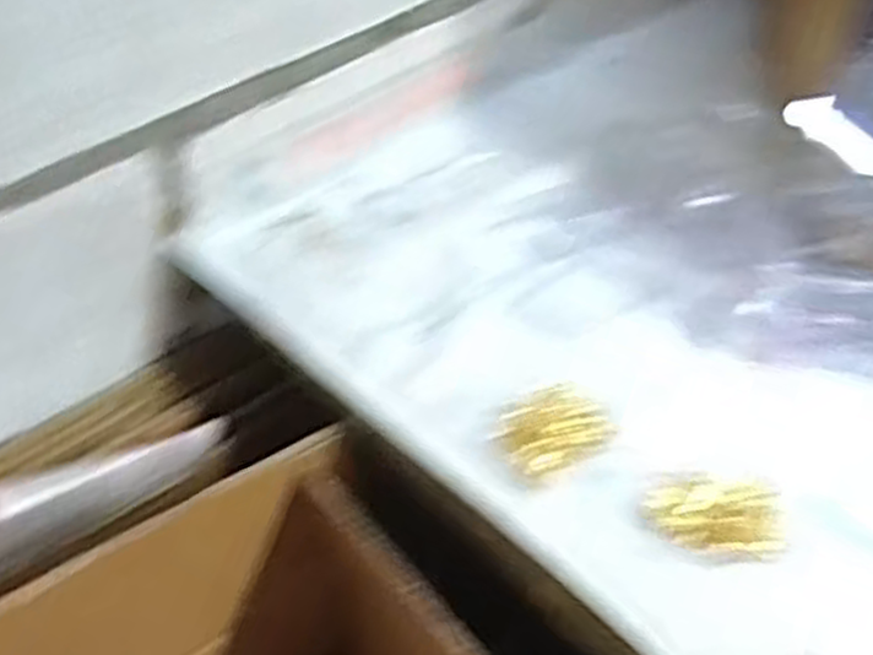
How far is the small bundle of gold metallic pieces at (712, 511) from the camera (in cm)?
49.8
